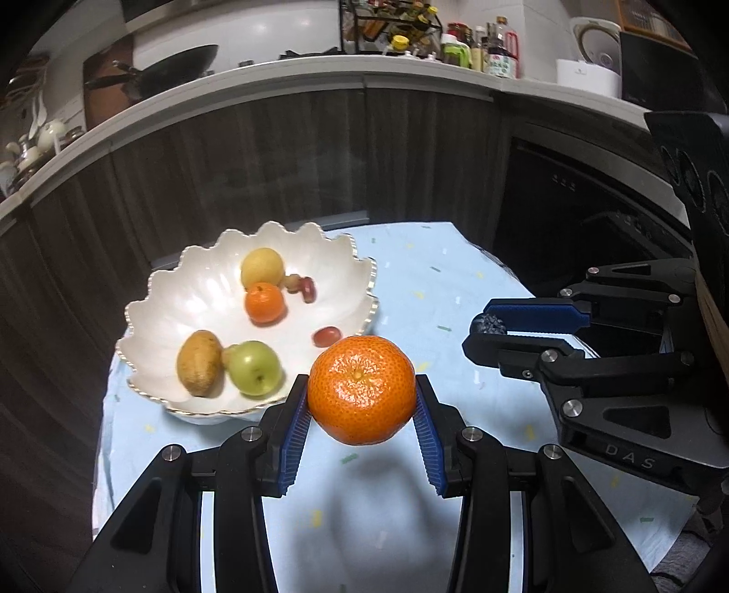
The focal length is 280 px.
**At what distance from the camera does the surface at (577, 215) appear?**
462 mm or so.

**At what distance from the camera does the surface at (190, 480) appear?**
59 mm or so.

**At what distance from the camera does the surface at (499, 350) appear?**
116 mm or so.

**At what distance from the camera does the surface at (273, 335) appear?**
297 mm or so.

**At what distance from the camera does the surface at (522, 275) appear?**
713 mm or so.

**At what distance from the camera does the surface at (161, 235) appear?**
531 mm or so.

